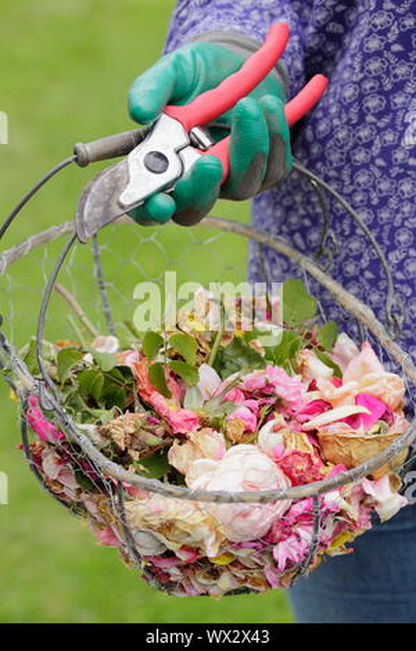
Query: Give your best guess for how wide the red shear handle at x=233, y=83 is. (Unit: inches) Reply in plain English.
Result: The physical width of the red shear handle at x=233, y=83 comes out to 0.7in.
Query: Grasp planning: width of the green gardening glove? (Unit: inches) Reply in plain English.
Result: The width across the green gardening glove works out to 4.4in.
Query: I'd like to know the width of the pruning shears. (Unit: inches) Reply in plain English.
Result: The true width of the pruning shears is 2.5in.
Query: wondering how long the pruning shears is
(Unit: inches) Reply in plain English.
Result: Tip to tip, the pruning shears measures about 7.6in.
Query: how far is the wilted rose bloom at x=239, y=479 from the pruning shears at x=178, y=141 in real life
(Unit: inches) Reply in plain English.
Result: Measured in 3D, the distance from the pruning shears at x=178, y=141 to the wilted rose bloom at x=239, y=479 is 9.8in.
